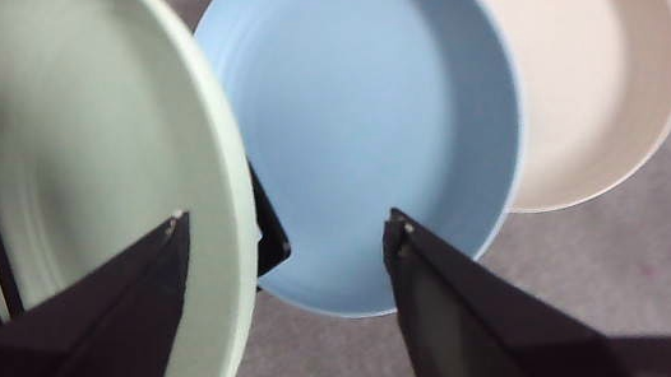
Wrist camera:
How far is the green plate at (87,152) from the end effector fingertips?
A) 1079 mm
B) 150 mm
C) 289 mm
D) 558 mm
Answer: B)
